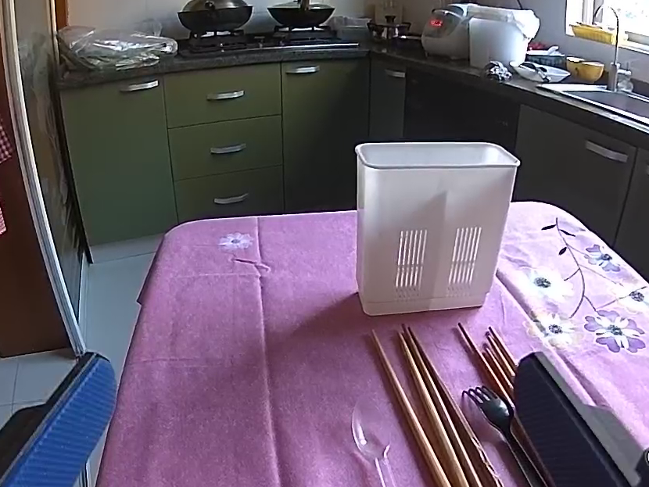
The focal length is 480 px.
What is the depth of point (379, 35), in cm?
218.9
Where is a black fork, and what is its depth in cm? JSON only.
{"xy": [514, 456], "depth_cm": 30.5}
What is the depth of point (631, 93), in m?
1.303
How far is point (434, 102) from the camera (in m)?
1.617
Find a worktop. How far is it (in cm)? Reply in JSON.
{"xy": [240, 401], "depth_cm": 36.7}
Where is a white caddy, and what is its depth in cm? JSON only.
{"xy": [435, 229], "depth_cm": 42.3}
